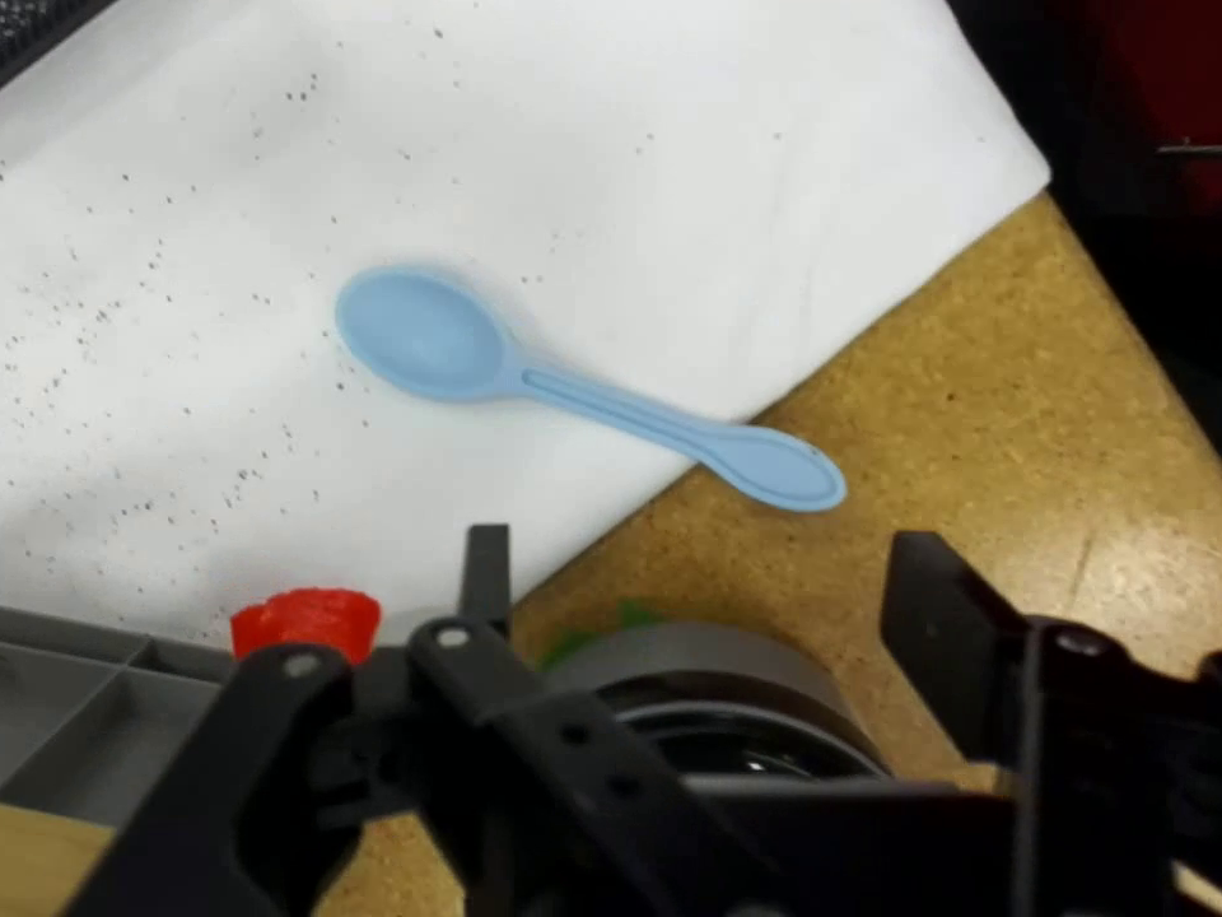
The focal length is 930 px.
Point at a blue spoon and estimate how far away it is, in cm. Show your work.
Location: (434, 336)
Edges: (339, 292), (809, 513)
Size in the image = sqrt((809 - 339)**2 + (513 - 292)**2) = 519 px
Actual size ~ 14.2 cm
Depth = focal length * actual size / size in the image = 930 * 14.2 / 519 = 25.4 cm
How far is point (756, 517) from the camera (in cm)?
27.6
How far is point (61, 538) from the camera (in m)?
0.291
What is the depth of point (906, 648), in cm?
15.8
